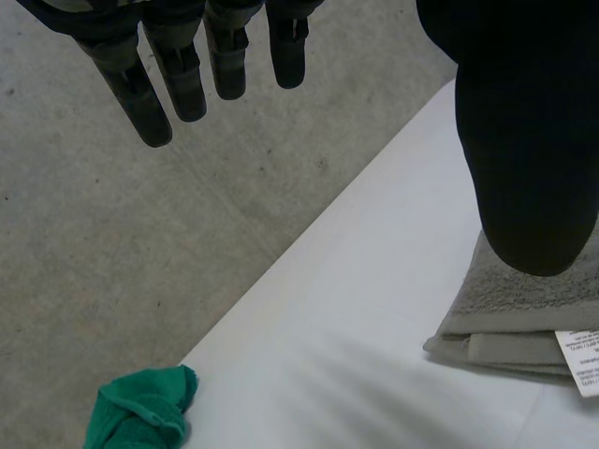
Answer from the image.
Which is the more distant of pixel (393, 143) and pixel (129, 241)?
Pixel (393, 143).
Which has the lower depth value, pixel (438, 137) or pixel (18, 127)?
Pixel (18, 127).
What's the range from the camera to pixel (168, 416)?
About 40.9 centimetres.
